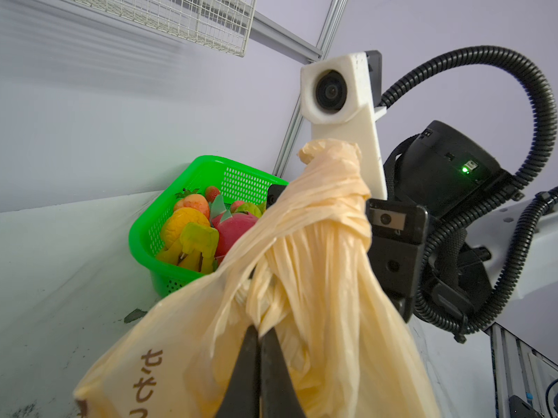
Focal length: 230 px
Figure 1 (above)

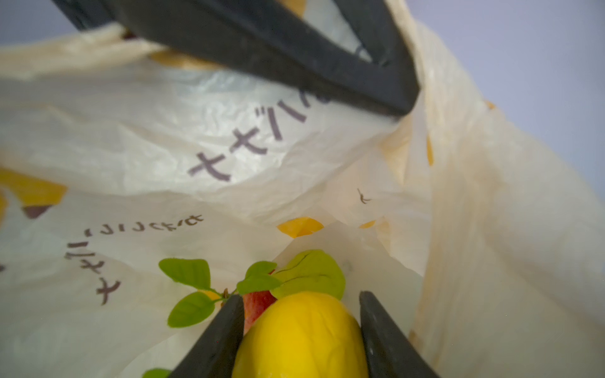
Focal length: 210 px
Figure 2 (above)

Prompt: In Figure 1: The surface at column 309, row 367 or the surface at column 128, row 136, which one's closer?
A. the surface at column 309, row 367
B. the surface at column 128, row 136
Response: A

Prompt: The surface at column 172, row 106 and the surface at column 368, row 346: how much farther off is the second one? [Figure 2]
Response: 25 mm

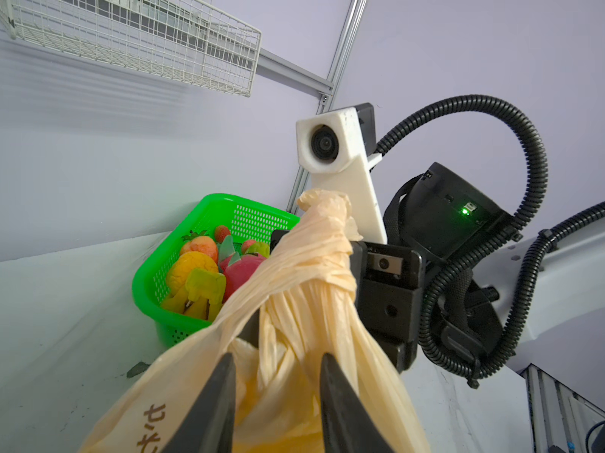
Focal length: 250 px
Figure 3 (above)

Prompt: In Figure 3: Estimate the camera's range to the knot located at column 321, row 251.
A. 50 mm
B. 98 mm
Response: B

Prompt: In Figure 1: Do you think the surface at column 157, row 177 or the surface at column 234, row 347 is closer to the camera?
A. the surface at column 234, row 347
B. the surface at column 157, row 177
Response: A

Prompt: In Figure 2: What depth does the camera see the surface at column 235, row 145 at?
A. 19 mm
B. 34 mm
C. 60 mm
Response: C

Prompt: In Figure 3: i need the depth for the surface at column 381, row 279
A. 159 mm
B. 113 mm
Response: A

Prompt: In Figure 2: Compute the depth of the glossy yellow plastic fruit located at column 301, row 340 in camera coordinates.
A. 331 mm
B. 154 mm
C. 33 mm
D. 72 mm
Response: D

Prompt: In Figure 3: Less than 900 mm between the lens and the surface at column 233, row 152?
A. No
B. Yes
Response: B

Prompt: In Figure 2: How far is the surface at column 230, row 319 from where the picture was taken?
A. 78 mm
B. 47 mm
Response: A

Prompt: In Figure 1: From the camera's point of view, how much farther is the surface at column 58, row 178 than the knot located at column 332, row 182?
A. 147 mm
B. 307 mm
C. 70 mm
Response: B

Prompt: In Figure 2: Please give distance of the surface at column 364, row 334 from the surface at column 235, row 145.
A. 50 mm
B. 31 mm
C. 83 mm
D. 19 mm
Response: C

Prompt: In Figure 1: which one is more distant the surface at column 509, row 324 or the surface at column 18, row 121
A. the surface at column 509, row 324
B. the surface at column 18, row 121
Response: A

